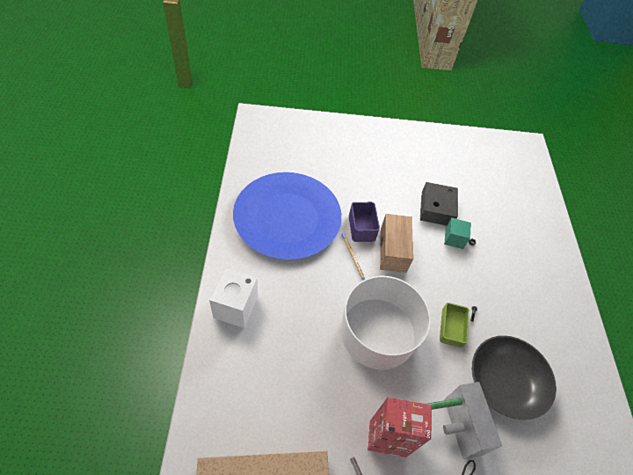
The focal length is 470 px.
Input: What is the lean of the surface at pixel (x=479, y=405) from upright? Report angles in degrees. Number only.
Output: 90
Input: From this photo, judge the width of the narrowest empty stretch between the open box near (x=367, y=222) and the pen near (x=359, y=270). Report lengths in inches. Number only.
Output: 0.4
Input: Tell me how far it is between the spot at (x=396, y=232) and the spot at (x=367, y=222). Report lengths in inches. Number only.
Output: 3.4
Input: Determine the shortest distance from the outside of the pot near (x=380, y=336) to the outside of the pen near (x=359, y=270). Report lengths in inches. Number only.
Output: 1.1
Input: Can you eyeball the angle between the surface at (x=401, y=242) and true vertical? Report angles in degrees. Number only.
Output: 90
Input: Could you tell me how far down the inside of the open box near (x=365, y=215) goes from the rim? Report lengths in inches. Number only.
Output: 1.4
